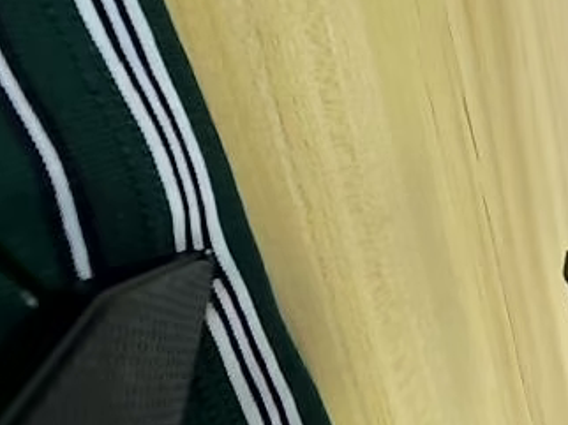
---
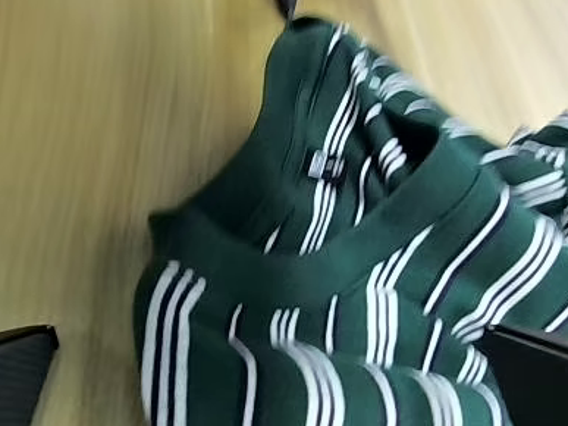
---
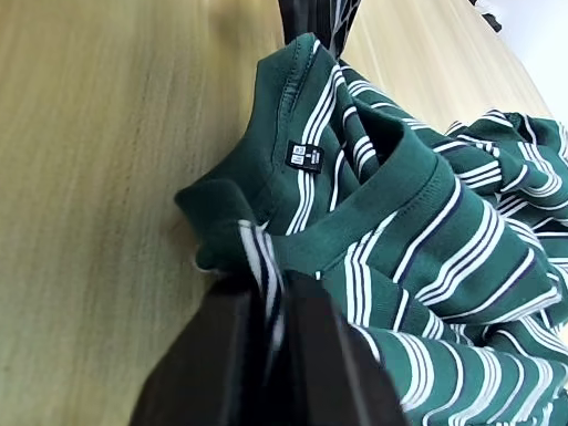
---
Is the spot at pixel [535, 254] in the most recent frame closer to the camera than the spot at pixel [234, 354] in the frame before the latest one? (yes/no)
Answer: no
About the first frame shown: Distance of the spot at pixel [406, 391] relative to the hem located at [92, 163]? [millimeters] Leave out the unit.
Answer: 101
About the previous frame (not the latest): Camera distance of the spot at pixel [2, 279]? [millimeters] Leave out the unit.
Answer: 101
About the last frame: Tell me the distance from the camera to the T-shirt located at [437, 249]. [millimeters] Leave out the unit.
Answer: 135
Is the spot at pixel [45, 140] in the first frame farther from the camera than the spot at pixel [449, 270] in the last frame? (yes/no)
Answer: no
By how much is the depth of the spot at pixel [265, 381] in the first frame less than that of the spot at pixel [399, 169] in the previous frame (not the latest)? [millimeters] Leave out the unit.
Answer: 56
